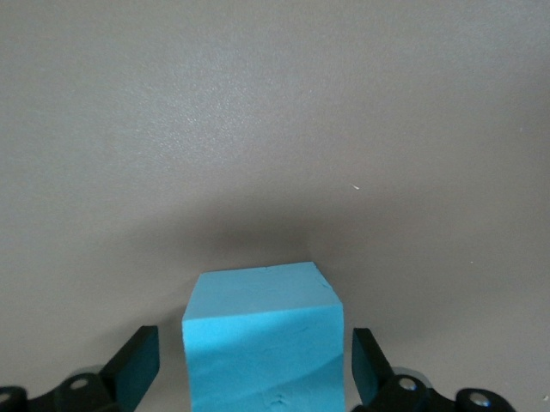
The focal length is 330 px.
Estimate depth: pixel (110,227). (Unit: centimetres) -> 17.0 cm
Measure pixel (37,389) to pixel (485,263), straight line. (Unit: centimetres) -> 25.8 cm
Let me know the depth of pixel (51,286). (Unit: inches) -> 6.7 in
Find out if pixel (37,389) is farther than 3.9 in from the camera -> yes
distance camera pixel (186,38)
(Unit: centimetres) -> 16.3 cm
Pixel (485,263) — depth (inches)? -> 7.6 in
